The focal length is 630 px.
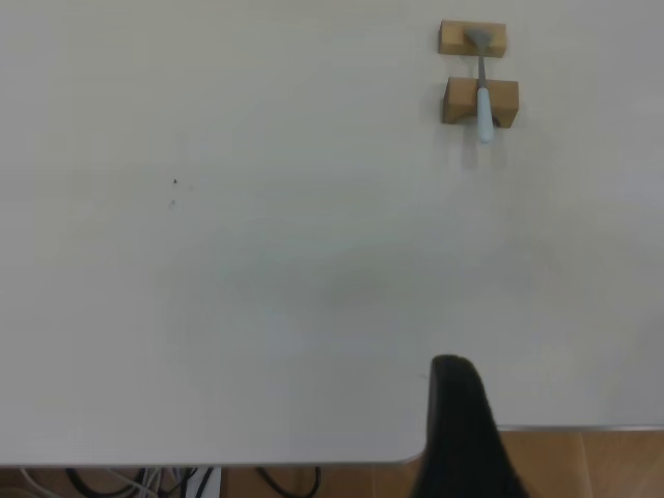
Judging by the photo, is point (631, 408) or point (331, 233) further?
point (331, 233)

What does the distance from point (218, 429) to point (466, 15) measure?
45.8 cm

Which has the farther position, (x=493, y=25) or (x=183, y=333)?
(x=493, y=25)

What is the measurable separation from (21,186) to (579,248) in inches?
18.31

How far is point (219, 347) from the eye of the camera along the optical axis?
478 mm

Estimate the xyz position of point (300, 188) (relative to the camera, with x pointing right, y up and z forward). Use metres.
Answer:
(-0.033, 0.059, 0.542)

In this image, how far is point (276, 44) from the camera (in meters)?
0.614

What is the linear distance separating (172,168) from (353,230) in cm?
16.6

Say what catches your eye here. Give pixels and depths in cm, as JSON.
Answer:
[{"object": "blue spoon", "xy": [482, 99], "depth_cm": 52.7}]

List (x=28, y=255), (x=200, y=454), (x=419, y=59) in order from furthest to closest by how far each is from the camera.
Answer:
(x=419, y=59) → (x=28, y=255) → (x=200, y=454)

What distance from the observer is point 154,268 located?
1.661 ft

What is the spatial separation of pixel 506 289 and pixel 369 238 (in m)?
0.116

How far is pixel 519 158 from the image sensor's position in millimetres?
559

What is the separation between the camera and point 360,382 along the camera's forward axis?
1.536 ft

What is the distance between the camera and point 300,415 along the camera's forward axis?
45.7 cm

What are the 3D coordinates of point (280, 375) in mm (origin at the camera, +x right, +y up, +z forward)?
(-43, -88, 470)

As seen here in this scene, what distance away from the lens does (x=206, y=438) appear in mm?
449

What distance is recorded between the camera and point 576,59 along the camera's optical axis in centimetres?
61.1
